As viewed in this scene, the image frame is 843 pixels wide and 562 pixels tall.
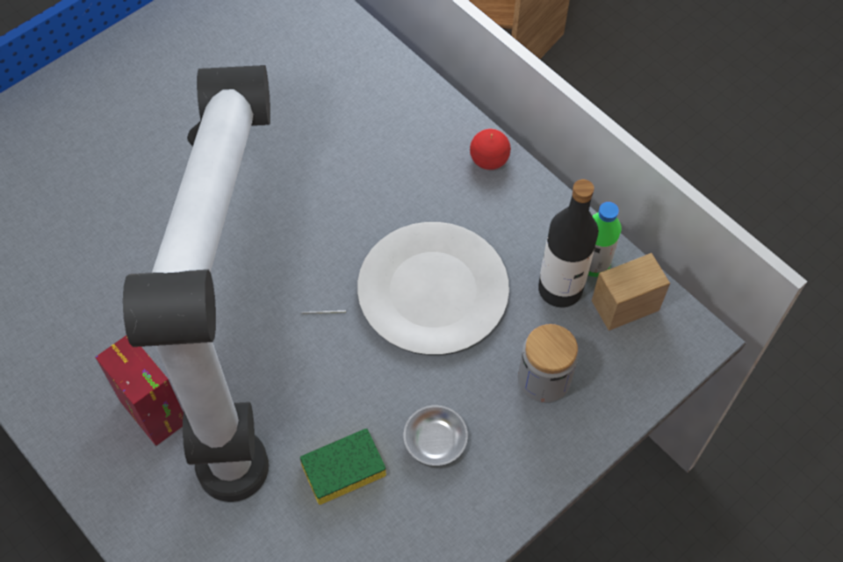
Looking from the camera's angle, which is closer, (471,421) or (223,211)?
(223,211)

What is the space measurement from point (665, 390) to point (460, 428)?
339 mm

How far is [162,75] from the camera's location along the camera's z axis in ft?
7.046

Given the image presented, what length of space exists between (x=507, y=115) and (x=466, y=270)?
1.345 ft

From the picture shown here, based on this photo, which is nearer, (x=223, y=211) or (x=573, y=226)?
(x=223, y=211)

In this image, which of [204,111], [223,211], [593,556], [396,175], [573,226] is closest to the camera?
[223,211]

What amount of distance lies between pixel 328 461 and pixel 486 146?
0.622m

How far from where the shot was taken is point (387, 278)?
6.329 feet

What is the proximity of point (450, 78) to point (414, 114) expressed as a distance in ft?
0.747

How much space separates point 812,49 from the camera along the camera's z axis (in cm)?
315.3

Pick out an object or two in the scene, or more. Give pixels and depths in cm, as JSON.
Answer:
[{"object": "box", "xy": [142, 389], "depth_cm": 165.2}, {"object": "block", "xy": [630, 291], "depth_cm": 181.7}]

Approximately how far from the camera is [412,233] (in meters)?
1.965

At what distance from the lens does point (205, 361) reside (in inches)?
54.76

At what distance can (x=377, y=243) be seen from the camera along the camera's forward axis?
1.952 meters

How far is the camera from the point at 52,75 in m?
2.146

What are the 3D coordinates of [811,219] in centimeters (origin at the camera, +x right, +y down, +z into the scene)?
(98.2, -15.4, 288.1)

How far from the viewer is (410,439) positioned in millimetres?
1782

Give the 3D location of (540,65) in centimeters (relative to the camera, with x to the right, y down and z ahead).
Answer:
(21.1, -38.2, 203.1)
